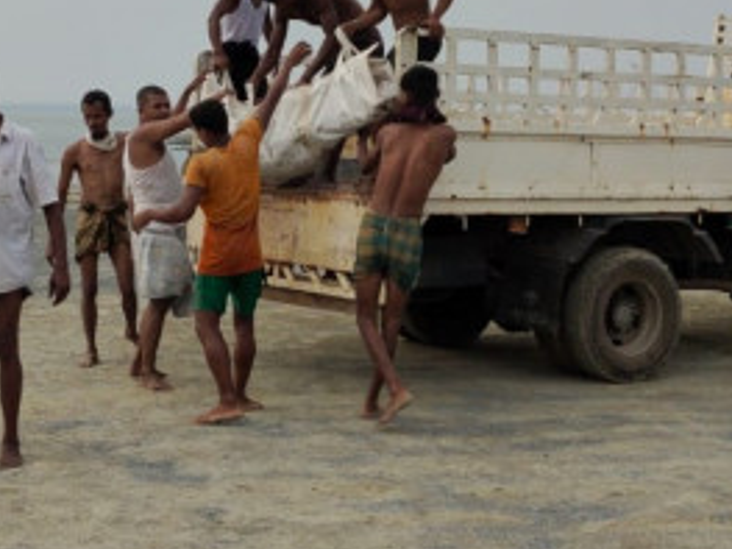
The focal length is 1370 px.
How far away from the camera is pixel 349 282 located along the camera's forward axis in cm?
738

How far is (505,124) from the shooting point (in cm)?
767

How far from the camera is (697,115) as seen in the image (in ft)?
28.1

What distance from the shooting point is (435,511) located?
18.0 feet

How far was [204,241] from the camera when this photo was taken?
6.96m

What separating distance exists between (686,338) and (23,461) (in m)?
5.96

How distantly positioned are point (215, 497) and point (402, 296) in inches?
70.6

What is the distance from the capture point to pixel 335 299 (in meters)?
7.63

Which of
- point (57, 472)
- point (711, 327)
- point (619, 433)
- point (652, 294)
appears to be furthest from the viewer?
point (711, 327)

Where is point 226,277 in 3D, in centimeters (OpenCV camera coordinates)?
(-72, 1, 698)

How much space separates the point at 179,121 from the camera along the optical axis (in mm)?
7366

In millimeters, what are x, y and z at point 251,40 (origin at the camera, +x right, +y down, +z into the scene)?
(-725, -1484, 8582)

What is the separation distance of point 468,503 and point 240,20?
401 cm

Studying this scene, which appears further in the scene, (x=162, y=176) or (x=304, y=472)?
(x=162, y=176)

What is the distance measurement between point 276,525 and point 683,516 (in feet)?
5.23

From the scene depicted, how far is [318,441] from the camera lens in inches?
261

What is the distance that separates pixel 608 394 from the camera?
26.5 ft

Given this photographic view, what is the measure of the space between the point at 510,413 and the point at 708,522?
6.85ft

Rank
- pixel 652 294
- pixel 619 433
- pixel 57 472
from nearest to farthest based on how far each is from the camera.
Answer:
pixel 57 472 < pixel 619 433 < pixel 652 294

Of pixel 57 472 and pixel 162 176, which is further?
pixel 162 176

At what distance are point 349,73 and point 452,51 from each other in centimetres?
57

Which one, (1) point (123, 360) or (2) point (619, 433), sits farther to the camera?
(1) point (123, 360)

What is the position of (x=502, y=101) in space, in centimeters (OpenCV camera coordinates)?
(75, -96, 766)
